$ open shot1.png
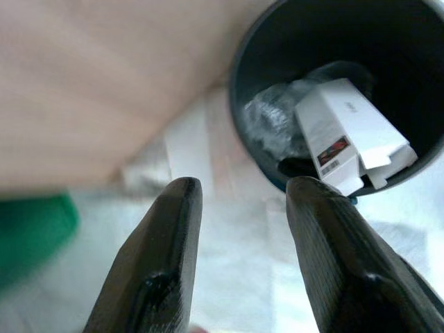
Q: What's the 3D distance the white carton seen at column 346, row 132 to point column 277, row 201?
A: 27.9 centimetres
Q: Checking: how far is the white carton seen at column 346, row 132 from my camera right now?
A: 39.2 centimetres
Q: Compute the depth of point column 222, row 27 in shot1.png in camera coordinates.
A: 50.1 centimetres
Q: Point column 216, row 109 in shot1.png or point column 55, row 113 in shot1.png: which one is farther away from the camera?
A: point column 216, row 109 in shot1.png
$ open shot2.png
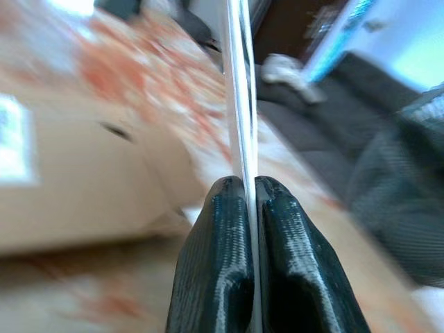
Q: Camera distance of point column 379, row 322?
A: 23.3 centimetres
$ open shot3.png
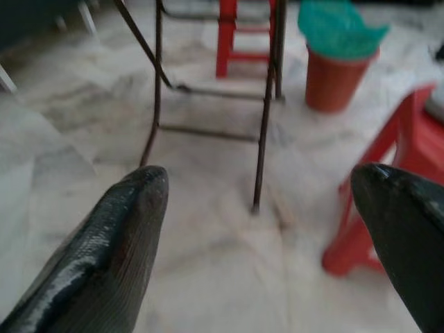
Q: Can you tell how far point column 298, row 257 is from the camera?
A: 87.0 centimetres
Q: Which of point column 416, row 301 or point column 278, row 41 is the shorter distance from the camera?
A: point column 416, row 301
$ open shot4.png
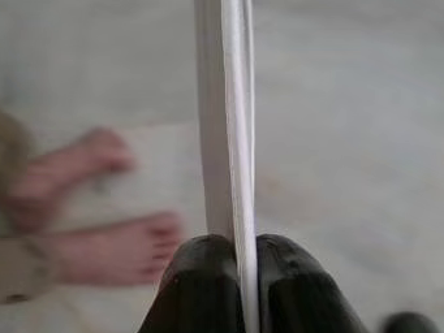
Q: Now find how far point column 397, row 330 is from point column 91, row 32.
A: 62.5 centimetres
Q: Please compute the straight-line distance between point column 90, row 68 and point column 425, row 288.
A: 58.0 centimetres
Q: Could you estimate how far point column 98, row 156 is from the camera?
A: 77.3 centimetres
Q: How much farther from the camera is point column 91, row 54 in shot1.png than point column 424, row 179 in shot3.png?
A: 27.9 centimetres
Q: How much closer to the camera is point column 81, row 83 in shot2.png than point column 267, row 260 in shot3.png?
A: 56.2 centimetres
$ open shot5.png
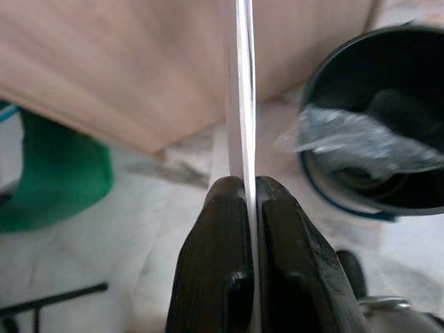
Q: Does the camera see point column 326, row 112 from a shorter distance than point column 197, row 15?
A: no
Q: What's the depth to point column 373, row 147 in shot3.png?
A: 81.1 centimetres
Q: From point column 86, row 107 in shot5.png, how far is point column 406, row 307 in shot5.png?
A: 54.3 centimetres
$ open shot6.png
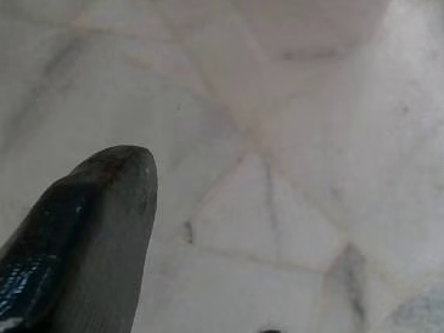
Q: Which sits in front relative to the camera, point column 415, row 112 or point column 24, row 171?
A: point column 415, row 112
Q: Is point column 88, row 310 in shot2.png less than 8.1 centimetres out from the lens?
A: no
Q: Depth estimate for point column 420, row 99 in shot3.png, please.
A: 58.8 centimetres
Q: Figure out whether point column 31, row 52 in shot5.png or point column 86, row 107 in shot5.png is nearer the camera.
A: point column 31, row 52 in shot5.png
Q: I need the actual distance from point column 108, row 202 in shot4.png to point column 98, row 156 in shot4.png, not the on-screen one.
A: 6.9 centimetres
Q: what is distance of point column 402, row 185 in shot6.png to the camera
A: 66.7 centimetres
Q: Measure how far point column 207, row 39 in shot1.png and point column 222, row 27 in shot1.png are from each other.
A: 3.3 centimetres
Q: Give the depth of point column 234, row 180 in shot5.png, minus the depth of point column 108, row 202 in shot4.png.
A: -69.8 centimetres
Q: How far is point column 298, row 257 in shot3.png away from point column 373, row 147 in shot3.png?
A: 39.6 centimetres
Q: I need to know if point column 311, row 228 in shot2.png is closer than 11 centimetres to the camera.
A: yes
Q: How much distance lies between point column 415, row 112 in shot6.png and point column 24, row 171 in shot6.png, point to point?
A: 63.5 centimetres
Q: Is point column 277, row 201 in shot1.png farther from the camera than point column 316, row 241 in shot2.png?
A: yes
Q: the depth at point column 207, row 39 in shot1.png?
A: 49.8 centimetres
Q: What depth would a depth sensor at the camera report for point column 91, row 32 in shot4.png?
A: 85.6 centimetres
